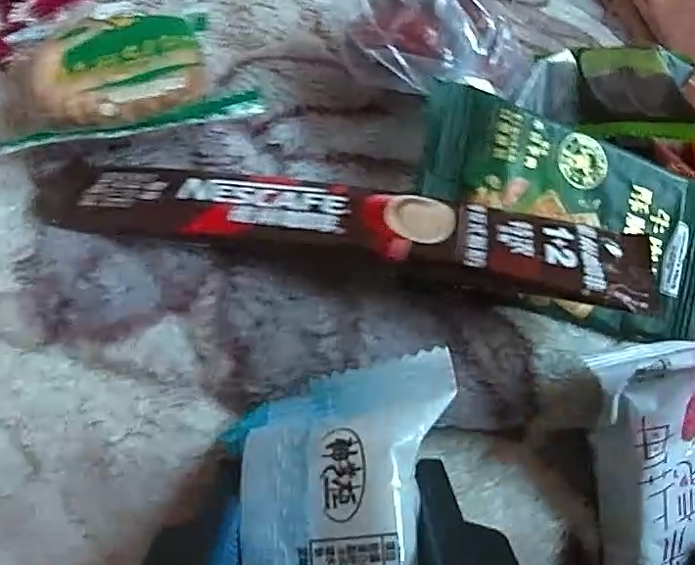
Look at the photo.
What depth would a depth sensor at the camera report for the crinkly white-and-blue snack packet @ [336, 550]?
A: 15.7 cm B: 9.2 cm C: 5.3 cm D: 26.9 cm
B
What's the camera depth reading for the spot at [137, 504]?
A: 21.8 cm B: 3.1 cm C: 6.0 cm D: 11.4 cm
D
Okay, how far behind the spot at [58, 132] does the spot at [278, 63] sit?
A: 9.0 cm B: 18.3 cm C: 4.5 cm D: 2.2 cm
C
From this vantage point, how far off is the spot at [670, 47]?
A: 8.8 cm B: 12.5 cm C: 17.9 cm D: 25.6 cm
D
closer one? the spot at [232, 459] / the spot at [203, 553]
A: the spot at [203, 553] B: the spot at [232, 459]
A
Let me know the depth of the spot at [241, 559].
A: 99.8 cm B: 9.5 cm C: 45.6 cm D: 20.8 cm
B
